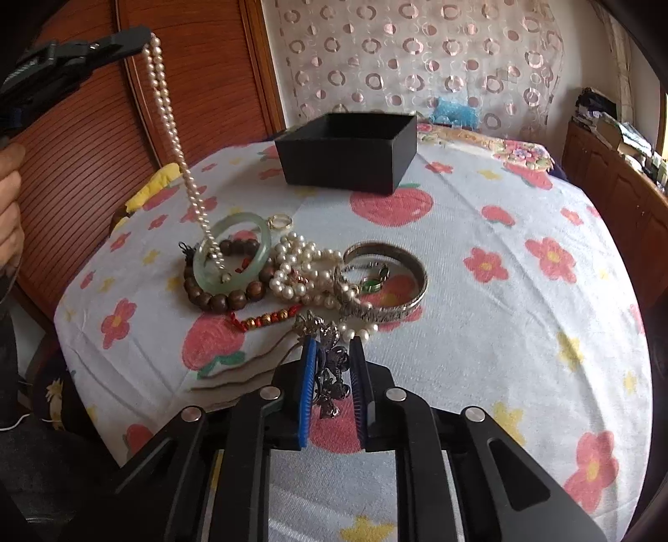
**Question:** what is distance of the spot at column 514, row 415 to the camera
**Answer:** The camera is 3.8 inches from the spot at column 514, row 415.

**Question:** Is the spot at column 330, row 357 nearer to the point the photo was taken from than the spot at column 143, row 260?
**Answer:** yes

**Question:** I want to know how far the spot at column 265, row 210 is from the camera.
**Answer:** 9.9 inches or so.

**Question:** Say which is more distant from the camera: the spot at column 383, row 245 or the spot at column 431, row 483.
**Answer:** Looks like the spot at column 383, row 245.

**Question:** Need depth of the spot at column 121, row 328 from the camera.
**Answer:** It's about 6.8 inches away.

